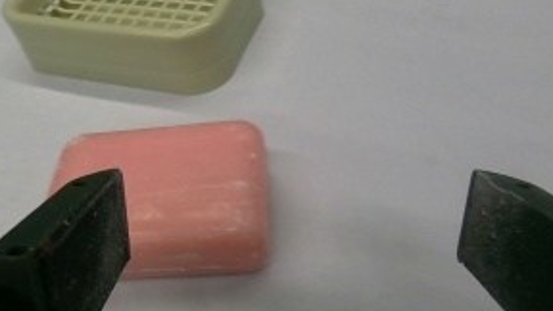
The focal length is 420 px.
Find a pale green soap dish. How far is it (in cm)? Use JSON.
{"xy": [127, 33], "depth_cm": 18.7}
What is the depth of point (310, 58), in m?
0.21
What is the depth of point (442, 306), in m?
0.14
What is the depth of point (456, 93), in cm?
19.0
